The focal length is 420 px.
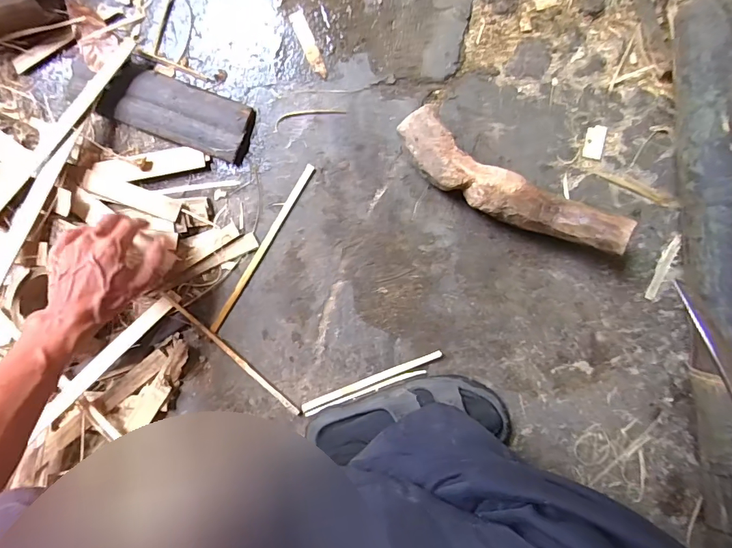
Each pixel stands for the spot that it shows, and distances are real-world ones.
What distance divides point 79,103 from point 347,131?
33.1cm

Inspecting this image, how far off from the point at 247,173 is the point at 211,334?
21.5 centimetres

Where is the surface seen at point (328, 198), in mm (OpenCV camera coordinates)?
(-48, -98, 538)

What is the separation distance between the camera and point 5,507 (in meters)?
0.229

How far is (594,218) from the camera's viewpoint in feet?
1.509

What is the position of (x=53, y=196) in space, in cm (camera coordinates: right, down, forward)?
(-37.3, -9.2, 50.2)

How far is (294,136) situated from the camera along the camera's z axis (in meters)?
0.537

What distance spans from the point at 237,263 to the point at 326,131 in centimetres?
20.7

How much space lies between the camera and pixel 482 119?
533 millimetres

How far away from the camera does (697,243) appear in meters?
0.468

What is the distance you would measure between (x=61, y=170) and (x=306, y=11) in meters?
0.358

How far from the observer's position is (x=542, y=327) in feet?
1.758

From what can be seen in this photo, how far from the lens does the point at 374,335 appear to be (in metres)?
0.548

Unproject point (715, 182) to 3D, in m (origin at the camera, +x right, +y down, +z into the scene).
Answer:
(0.383, -0.100, 0.456)

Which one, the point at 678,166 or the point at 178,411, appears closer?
the point at 678,166

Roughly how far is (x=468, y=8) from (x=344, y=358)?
0.473m

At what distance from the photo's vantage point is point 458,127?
0.532 metres

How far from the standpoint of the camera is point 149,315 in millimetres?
538

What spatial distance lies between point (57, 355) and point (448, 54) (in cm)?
53.3
